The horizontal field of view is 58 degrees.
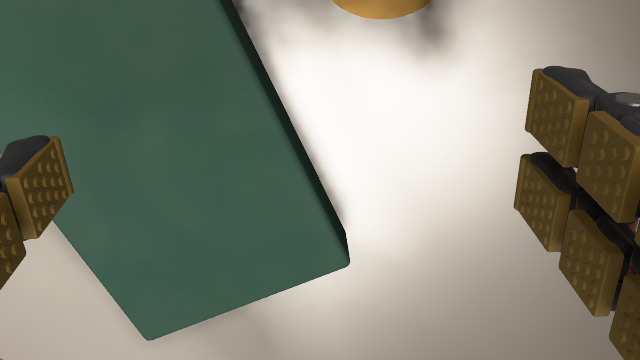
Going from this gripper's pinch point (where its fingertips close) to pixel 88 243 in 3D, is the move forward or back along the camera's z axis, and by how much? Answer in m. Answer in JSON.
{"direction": "forward", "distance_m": 0.063}

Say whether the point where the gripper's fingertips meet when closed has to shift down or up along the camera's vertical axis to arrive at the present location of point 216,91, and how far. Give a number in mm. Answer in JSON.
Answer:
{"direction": "up", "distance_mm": 23}

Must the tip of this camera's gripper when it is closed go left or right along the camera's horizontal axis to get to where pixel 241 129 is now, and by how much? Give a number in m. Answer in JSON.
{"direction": "left", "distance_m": 0.022}

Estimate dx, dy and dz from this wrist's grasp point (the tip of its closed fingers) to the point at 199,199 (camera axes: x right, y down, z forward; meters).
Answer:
(-0.040, 0.016, 0.056)

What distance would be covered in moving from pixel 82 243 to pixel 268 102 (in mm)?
96

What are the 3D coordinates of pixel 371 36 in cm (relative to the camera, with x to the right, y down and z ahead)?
(2.0, -5.6, 22.5)

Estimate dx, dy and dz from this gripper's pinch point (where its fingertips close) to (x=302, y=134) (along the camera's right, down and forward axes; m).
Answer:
(0.000, -0.011, 0.074)

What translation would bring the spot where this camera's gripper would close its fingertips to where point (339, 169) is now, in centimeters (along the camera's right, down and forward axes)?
(1.5, 0.4, 8.2)

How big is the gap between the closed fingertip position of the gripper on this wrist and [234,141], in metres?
0.05

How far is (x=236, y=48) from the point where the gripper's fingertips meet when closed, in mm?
52

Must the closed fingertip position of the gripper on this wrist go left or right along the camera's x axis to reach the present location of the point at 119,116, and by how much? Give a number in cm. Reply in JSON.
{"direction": "left", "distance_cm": 6.5}

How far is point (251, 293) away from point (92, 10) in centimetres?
12.8

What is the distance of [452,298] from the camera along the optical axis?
287 mm

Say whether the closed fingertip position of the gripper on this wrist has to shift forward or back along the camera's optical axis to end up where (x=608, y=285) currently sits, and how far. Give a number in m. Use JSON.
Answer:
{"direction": "back", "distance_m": 0.039}

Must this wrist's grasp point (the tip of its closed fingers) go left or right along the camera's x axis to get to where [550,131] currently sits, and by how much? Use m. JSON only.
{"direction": "right", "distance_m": 0.067}

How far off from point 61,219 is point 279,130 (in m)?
0.09

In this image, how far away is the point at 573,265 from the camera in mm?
141

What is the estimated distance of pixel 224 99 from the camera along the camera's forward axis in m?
0.21

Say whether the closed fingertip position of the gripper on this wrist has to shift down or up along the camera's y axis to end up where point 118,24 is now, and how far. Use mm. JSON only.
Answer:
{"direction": "up", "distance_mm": 44}

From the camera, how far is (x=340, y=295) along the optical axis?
0.929ft
